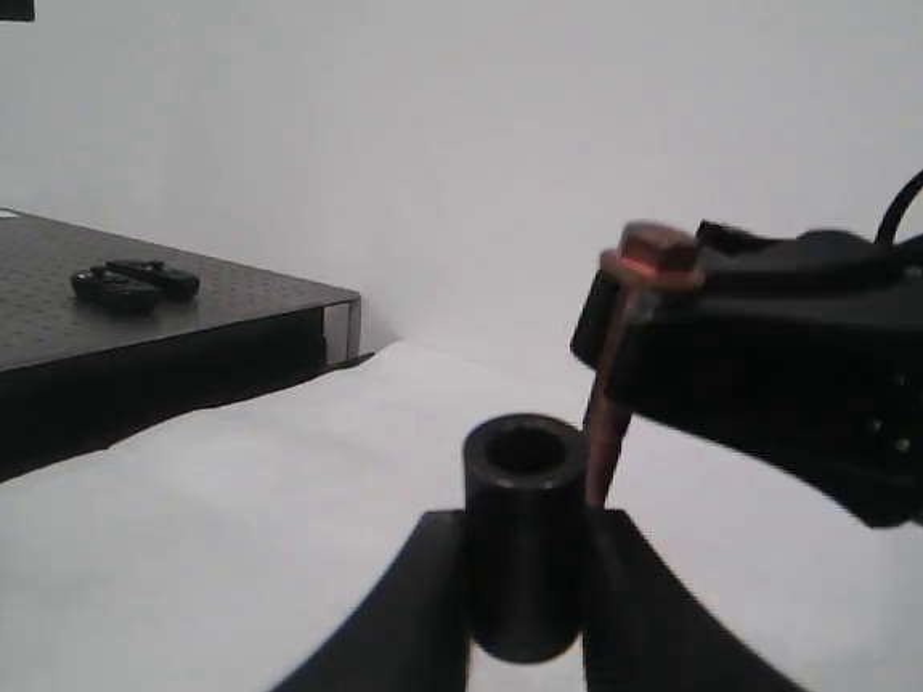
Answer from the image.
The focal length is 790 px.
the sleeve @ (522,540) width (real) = 17 mm
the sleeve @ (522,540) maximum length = 35 mm
